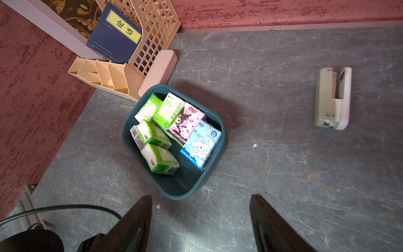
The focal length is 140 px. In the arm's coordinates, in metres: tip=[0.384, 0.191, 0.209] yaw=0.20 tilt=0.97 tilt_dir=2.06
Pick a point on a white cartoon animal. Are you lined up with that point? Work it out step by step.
White cartoon animal: at (201, 146)
Where the gripper would land if lowered vertically: (241, 199)
Gap right in the image ≈ -0.050 m
Gap up in the image ≈ 0.081 m
Image right, in the arm's axes = (cos(yaw), sin(yaw)) = (cos(0.20), sin(0.20)) = (0.980, 0.199)
Image up, in the arm's axes = (-sin(yaw), cos(yaw)) = (-0.199, 0.980)
Move = gap right × image right + gap up × image up = -0.050 × (0.980, 0.199) + 0.081 × (-0.199, 0.980) = (-0.065, 0.069) m
Goal = tip + move = (0.384, 0.191) + (-0.065, 0.069) = (0.319, 0.260) m
Length of the move = √((-0.065)² + 0.069²) = 0.095 m
Lined up (within 0.02 m)? 0.095 ≥ 0.02, so no
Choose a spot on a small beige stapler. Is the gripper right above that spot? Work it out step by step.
Small beige stapler: at (331, 98)
Where the gripper would land if lowered vertically: (241, 199)
Gap right in the image ≈ 0.166 m
Gap up in the image ≈ 0.141 m
Image right, in the arm's axes = (cos(yaw), sin(yaw)) = (cos(0.20), sin(0.20)) = (0.980, 0.199)
Image up, in the arm's axes = (-sin(yaw), cos(yaw)) = (-0.199, 0.980)
Move = gap right × image right + gap up × image up = 0.166 × (0.980, 0.199) + 0.141 × (-0.199, 0.980) = (0.135, 0.171) m
Goal = tip + move = (0.384, 0.191) + (0.135, 0.171) = (0.519, 0.362) m
Length of the move = √(0.135² + 0.171²) = 0.218 m
Lined up (within 0.02 m)? 0.218 ≥ 0.02, so no
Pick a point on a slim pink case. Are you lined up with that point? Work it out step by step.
Slim pink case: at (159, 69)
Where the gripper would land if lowered vertically: (241, 199)
Gap right in the image ≈ -0.198 m
Gap up in the image ≈ 0.328 m
Image right, in the arm's axes = (cos(yaw), sin(yaw)) = (cos(0.20), sin(0.20)) = (0.980, 0.199)
Image up, in the arm's axes = (-sin(yaw), cos(yaw)) = (-0.199, 0.980)
Move = gap right × image right + gap up × image up = -0.198 × (0.980, 0.199) + 0.328 × (-0.199, 0.980) = (-0.259, 0.282) m
Goal = tip + move = (0.384, 0.191) + (-0.259, 0.282) = (0.125, 0.473) m
Length of the move = √((-0.259)² + 0.282²) = 0.383 m
Lined up (within 0.02 m)? 0.383 ≥ 0.02, so no
